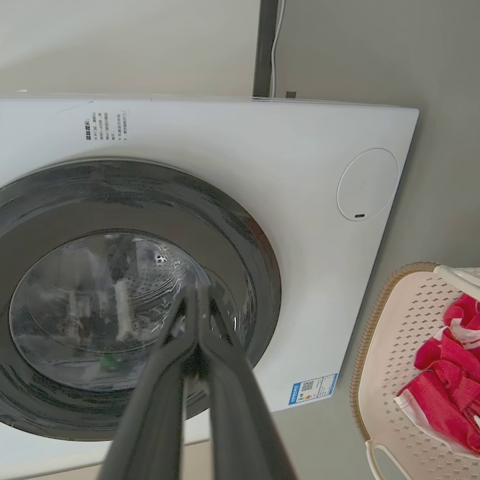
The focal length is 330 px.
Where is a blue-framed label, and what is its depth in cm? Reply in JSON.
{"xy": [315, 389], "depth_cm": 70.1}
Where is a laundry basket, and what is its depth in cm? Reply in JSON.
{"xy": [424, 287], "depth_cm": 40.3}
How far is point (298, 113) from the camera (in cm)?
41.2
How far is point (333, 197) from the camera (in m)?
0.482
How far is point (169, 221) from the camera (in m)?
0.415
